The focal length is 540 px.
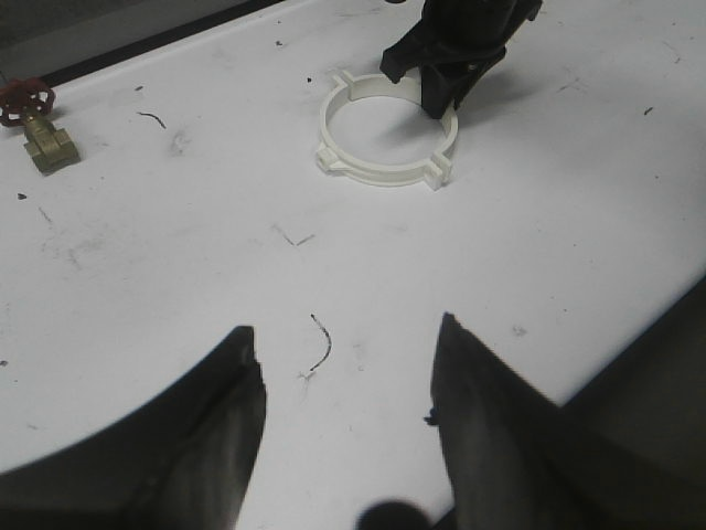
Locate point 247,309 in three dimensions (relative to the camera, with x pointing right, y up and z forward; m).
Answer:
(-0.077, -0.050, 0.390)

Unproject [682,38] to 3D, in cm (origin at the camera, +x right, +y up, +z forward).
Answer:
(36.3, 22.4, 60.2)

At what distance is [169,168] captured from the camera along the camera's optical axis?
46.1cm

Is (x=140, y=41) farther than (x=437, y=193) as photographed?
Yes

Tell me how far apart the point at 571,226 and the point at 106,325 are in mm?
364

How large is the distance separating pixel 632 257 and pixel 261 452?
31.6 centimetres

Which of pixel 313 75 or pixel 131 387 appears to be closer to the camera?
pixel 131 387

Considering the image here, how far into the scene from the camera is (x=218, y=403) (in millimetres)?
89

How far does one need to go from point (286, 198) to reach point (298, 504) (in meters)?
0.231

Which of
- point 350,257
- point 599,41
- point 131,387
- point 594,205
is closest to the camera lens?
point 131,387

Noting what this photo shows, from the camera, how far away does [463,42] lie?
42.1 centimetres

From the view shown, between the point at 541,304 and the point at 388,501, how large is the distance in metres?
0.179

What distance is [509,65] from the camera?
1.841 feet

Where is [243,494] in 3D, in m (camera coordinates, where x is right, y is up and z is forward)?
(-0.021, -0.048, 0.104)

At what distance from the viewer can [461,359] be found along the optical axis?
0.347 feet

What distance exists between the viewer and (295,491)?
0.324m

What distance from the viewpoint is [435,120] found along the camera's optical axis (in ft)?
1.673

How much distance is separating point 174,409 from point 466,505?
5.6cm

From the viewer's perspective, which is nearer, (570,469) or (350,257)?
(570,469)

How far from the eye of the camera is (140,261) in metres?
0.408

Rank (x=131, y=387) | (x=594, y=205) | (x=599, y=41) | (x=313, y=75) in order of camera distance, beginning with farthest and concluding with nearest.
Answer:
(x=599, y=41), (x=313, y=75), (x=594, y=205), (x=131, y=387)

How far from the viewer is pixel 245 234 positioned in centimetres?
42.7
